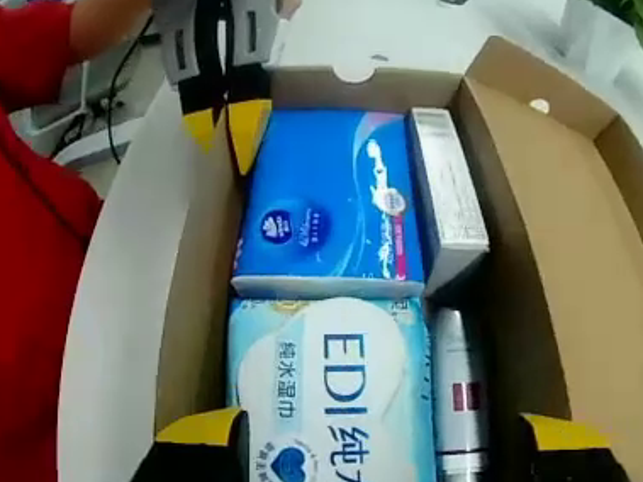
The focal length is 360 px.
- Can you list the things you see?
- I can see an open box holding a blue pack, a light-blue wipes pack, a slim white carton and a silver cylinder, along with gripper fingers with yellow tips, a white table and someone in red.
- Work out whether point (272, 134) or the light-blue wipes pack at pixel (338, 431) is the more distant one.
- point (272, 134)
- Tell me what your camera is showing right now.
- An open brown box on a white table is packed with a few household items, with yellow-tipped gripper fingers around it and a person in red off to the left.
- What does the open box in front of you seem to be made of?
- It seems to be made of cardboard.
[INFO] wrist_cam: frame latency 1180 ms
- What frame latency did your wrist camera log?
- The logged frame latency was 1180 ms.
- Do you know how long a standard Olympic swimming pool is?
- 50 metres
- how far is the light-blue wipes pack at pixel (338, 431) from the slim carton at pixel (447, 179) in real life
(in cm)
- 14.9 centimetres
- Would you say the slim carton at pixel (447, 179) is behind point (448, 442), depth-wise, from the camera's view? True or false?
- true
